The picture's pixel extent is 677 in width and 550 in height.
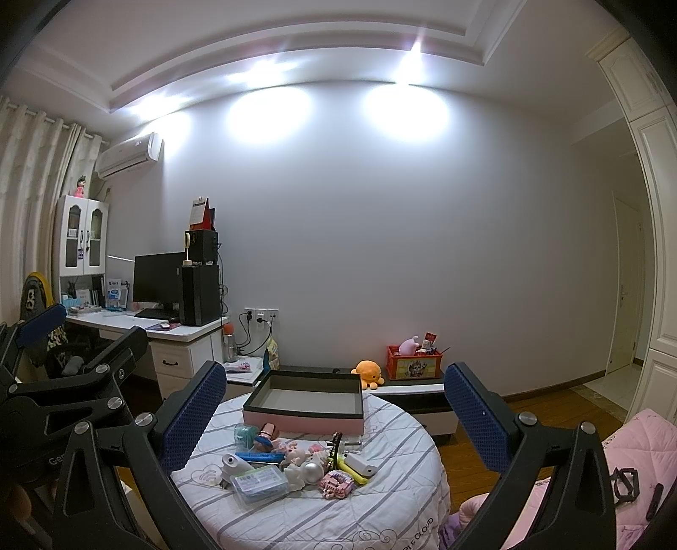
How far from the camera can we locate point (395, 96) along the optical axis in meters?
1.553

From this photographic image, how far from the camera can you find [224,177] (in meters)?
1.663

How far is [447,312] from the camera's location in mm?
1662

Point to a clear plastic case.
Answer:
(258,482)

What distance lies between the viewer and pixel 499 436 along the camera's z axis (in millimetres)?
65

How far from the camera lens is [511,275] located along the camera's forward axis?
1.621 meters

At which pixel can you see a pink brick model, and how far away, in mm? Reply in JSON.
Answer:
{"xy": [336, 482], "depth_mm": 346}

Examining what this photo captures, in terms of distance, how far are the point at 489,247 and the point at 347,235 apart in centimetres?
102.9

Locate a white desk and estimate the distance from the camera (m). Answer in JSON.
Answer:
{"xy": [182, 334], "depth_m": 1.216}

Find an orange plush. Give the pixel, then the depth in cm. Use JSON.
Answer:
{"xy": [369, 372], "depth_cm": 141.0}

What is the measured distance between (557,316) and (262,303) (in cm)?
240.1

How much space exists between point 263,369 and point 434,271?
4.174ft

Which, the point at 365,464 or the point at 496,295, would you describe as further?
the point at 496,295

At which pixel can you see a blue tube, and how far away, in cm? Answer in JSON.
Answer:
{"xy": [260, 457], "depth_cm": 41.1}

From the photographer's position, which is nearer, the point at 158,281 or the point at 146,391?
the point at 158,281

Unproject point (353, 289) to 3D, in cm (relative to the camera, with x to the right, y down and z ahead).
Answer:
(13.1, -0.3, 167.6)

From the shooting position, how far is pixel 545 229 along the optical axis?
1.574 meters

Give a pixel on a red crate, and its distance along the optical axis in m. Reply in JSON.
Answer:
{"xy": [414, 366], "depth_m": 1.480}

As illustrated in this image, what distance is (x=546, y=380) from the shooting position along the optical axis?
5.424ft

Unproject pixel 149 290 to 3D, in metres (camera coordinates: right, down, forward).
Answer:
(-1.344, 0.003, 1.573)

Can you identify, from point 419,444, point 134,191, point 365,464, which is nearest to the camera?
point 365,464

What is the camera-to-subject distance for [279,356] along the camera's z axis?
68.14 inches

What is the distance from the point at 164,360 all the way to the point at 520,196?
106.23 inches
